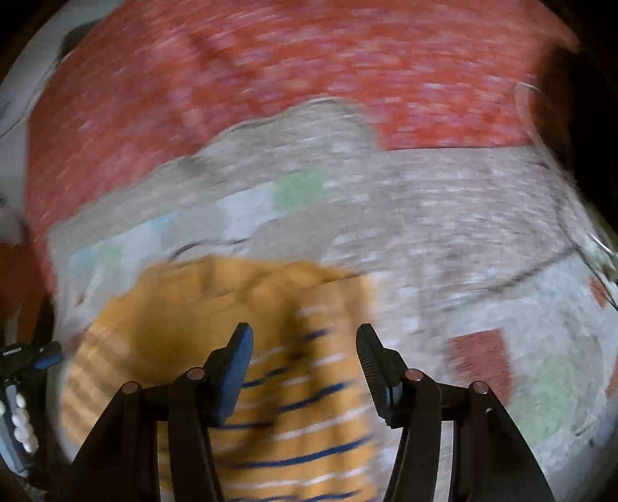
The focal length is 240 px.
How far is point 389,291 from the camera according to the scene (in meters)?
0.21

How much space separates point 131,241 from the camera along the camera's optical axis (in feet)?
1.21

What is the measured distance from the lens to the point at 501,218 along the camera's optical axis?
0.810 ft

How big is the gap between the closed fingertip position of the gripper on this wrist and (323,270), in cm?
11.7

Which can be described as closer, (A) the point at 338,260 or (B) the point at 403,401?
(B) the point at 403,401

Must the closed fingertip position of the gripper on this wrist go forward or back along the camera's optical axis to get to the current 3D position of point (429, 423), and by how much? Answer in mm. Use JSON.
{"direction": "back", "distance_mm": 79}

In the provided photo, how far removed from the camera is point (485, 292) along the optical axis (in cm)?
19.8

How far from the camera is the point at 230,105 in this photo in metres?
0.28

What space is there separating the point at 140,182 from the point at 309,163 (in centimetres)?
30.5

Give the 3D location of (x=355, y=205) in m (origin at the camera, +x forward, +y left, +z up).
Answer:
(0.288, -0.063, 0.074)

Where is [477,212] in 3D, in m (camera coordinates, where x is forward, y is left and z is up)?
(0.256, -0.233, 0.070)

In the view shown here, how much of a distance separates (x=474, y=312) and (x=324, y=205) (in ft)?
0.73

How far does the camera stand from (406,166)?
297 mm

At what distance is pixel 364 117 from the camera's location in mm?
285

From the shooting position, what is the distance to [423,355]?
0.557ft

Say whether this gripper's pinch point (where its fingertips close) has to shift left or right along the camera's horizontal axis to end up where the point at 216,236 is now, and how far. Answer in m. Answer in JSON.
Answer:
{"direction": "left", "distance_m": 0.134}

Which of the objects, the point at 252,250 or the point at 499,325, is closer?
the point at 499,325

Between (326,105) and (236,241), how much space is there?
232 millimetres

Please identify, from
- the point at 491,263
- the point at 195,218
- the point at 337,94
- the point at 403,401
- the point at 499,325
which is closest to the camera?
the point at 403,401

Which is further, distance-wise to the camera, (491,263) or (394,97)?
(394,97)

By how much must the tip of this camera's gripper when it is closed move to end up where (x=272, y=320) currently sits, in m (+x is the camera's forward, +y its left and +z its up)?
(0.080, 0.031, -0.014)

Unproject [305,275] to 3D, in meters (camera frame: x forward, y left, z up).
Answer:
(0.235, 0.000, -0.011)

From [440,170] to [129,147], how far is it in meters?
0.52

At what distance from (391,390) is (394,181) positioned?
282 millimetres

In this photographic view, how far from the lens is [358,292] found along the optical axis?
20.1cm

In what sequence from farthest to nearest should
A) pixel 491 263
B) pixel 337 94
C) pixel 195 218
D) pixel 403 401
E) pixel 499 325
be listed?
1. pixel 195 218
2. pixel 337 94
3. pixel 491 263
4. pixel 499 325
5. pixel 403 401

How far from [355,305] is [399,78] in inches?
13.51
